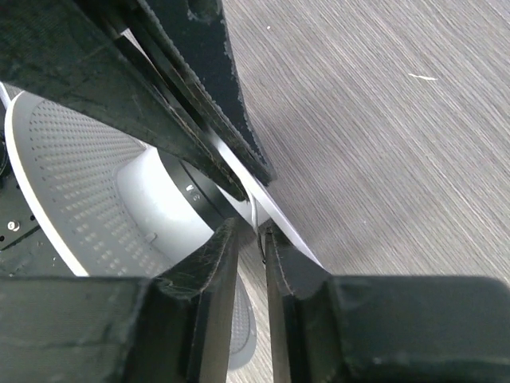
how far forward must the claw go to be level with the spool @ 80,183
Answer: 1.2 centimeters
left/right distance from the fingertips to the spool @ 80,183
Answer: Left by 7.9 centimeters
